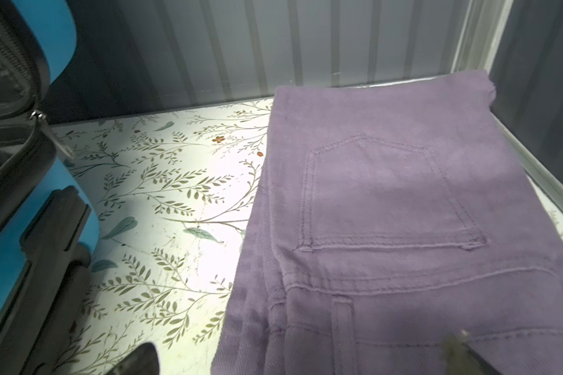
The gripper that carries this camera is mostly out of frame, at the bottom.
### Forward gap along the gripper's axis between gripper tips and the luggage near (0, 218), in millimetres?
Approximately 73 mm.

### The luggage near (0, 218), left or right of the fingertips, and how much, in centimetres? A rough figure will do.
For the luggage near (0, 218): 16 cm to the left.

